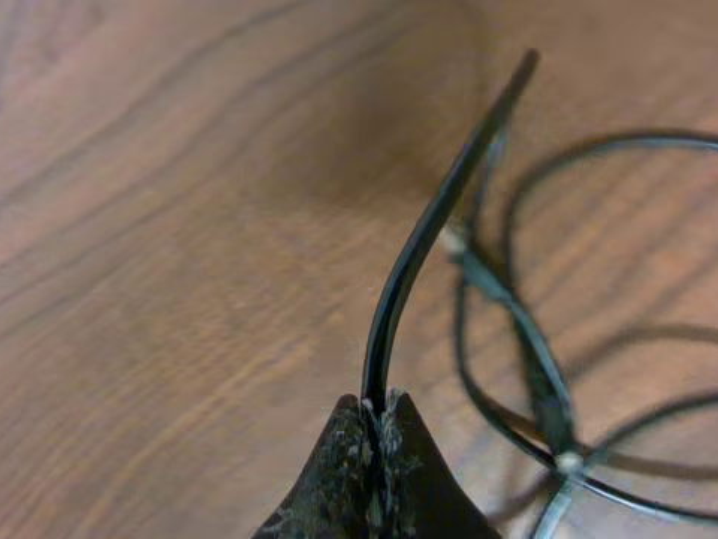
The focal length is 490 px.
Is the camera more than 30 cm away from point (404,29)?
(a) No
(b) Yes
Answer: (a)
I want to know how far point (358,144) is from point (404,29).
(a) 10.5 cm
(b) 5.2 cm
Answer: (b)
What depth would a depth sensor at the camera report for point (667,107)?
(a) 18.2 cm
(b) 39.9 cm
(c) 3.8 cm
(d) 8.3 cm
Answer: (a)
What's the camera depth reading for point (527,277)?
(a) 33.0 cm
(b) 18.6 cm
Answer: (b)
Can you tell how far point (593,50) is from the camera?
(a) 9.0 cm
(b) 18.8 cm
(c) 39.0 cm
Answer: (b)
